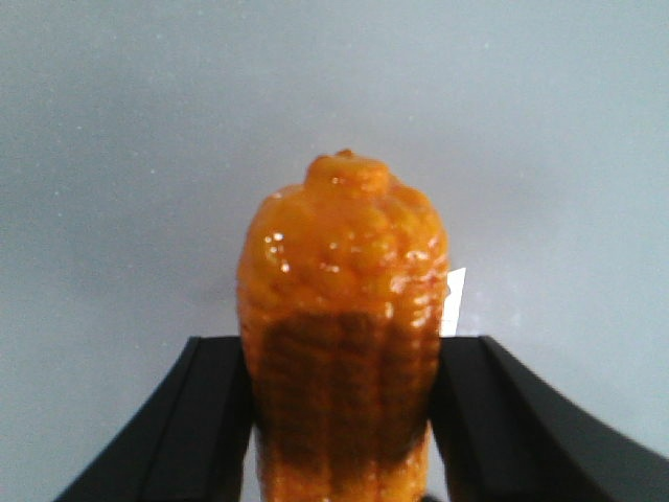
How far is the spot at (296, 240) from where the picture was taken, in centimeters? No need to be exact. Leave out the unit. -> 9
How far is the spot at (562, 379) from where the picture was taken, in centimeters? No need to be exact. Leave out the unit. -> 16
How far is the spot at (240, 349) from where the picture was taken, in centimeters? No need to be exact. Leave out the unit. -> 11
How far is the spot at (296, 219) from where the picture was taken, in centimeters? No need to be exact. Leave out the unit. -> 9
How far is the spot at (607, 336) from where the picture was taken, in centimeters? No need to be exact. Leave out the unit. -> 15
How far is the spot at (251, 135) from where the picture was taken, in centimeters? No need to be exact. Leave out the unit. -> 14
